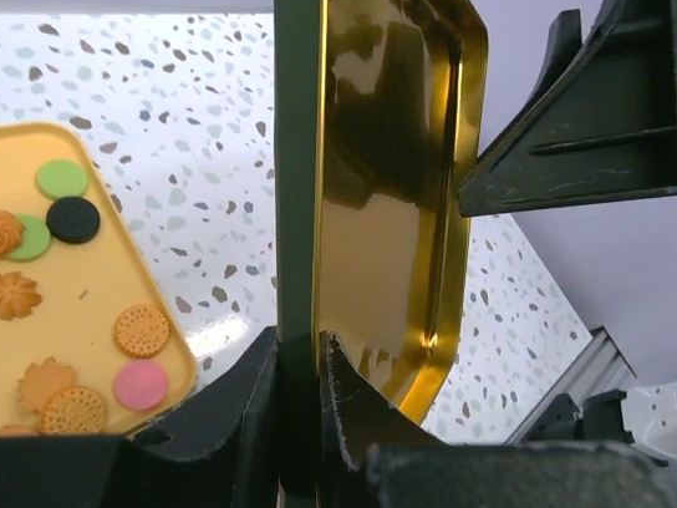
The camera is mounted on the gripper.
(1) Which has the larger distance to the camera, the point at (x=558, y=371) or the point at (x=86, y=85)?
Solution: point at (x=558, y=371)
(2) I'd like the distance from the camera to the point at (x=222, y=108). [m] Digits only.
Solution: 0.615
(3) If I drew a straight line from the point at (x=558, y=371) to the point at (x=147, y=372), how long would it be (m)? Digits only.
Solution: 0.597
